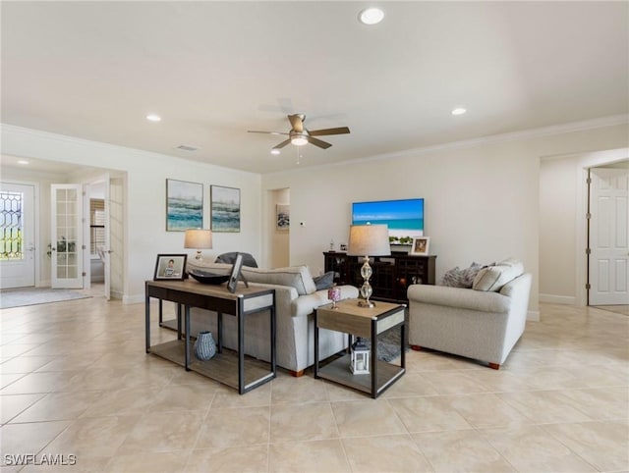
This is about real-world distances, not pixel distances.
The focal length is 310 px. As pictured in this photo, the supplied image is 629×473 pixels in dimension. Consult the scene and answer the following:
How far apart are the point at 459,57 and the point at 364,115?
1.38 metres

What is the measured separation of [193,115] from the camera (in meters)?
3.79

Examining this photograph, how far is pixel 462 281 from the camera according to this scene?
313 cm

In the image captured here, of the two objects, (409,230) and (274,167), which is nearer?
(409,230)

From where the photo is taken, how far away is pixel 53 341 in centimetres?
350

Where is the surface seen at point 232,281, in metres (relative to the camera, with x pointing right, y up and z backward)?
(-0.67, -0.37, -2.57)

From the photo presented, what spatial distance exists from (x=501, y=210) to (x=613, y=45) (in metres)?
2.54

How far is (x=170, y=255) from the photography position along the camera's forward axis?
3.27 metres

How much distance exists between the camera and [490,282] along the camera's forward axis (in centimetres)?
282

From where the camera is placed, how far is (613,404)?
2.24 m

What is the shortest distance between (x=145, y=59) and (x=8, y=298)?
5884 millimetres

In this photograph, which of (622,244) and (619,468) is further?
(622,244)

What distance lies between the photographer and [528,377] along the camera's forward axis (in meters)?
2.67

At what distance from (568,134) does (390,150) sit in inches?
95.3

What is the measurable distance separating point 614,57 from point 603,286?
426cm

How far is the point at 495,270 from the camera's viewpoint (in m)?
2.83

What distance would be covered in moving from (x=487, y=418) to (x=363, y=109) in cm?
314

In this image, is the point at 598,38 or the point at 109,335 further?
the point at 109,335

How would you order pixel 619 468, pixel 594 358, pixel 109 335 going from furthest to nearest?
pixel 109 335, pixel 594 358, pixel 619 468

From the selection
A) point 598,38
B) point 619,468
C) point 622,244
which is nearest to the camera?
point 619,468

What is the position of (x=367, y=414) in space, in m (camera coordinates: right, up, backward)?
(0.35, -1.20, -2.12)

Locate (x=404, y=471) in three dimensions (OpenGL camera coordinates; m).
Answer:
(0.46, -1.20, -1.61)

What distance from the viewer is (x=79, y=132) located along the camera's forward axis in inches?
177
